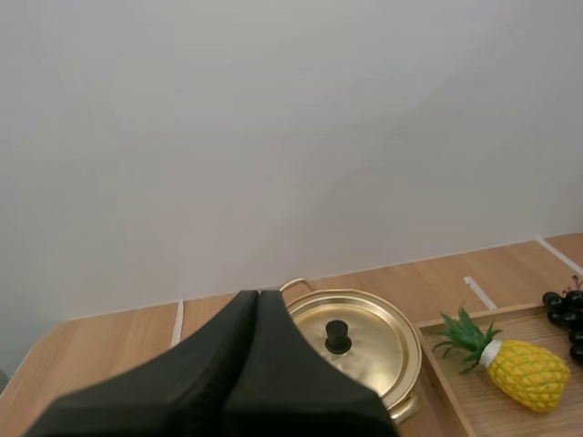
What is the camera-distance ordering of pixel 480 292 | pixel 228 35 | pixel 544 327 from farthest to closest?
pixel 480 292 > pixel 544 327 > pixel 228 35

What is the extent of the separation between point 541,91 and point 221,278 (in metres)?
0.53

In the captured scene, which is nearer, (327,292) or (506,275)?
(327,292)

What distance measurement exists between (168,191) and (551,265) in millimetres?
583

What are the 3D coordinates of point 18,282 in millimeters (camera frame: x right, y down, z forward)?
(-409, 95, 513)

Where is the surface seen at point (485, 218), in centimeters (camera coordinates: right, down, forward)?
(30.4, 0.2, 57.0)

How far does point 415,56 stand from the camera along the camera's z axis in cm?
42.7

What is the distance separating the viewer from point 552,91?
18.67 inches

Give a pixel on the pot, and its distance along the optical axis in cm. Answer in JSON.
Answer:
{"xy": [360, 341], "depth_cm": 37.2}

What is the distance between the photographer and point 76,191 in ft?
1.49

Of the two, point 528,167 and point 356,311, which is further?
point 528,167

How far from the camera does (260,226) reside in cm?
52.1

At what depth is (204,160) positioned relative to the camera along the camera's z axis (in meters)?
0.46

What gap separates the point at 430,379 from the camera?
15.88 inches

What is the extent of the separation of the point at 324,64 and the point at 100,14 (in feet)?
0.80

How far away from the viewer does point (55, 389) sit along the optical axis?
0.45 m

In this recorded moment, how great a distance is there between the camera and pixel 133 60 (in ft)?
1.27

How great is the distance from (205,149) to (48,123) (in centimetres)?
17.9
